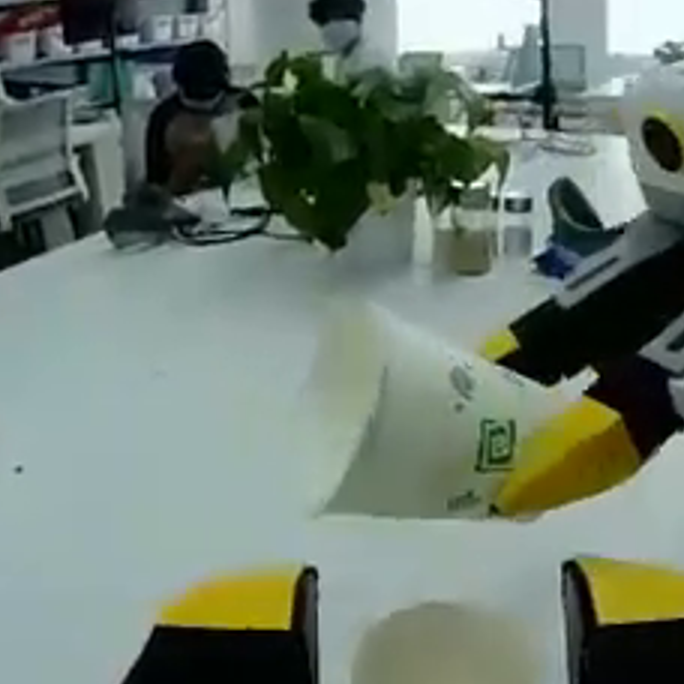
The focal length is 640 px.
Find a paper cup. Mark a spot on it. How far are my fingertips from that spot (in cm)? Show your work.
Where the fingertips would meet: at (422, 512), depth ≈ 12.4 cm
Paper cup: at (415, 421), depth ≈ 17.9 cm
Ahead = object depth − fingertip depth = 17.9 − 12.4 = 5.5 cm
Right of the fingertips ≈ -0.3 cm
Down from the fingertips ≈ -0.6 cm
Total distance = √(ahead² + right² + down²) = √(5.5² + (-0.3)² + (-0.6)²) = 5.5 cm
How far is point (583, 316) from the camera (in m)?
0.265
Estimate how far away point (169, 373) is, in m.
0.646
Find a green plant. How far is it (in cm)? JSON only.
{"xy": [337, 148], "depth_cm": 76.8}
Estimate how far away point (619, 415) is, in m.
0.188
